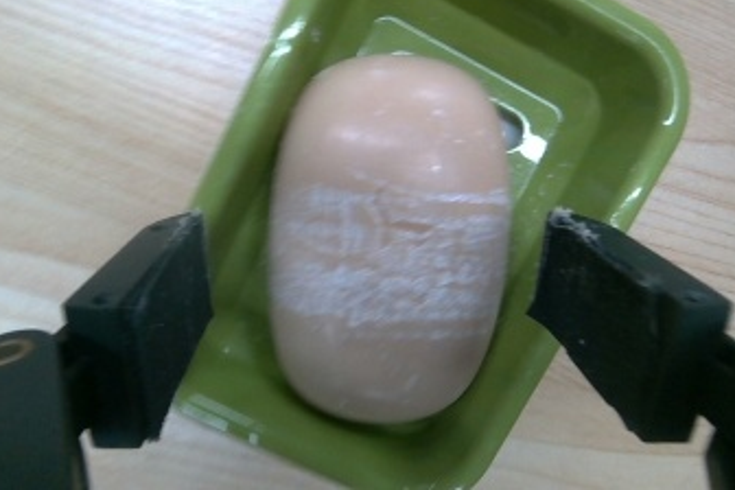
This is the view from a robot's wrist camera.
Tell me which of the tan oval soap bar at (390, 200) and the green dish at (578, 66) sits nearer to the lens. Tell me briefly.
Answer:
That would be the tan oval soap bar.
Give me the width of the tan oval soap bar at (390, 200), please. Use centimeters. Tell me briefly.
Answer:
I'd say 5.3 cm.
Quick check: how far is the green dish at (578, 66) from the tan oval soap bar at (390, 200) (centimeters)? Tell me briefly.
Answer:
~7.0 cm
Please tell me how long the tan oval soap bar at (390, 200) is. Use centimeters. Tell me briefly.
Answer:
My estimate is 8.4 cm.
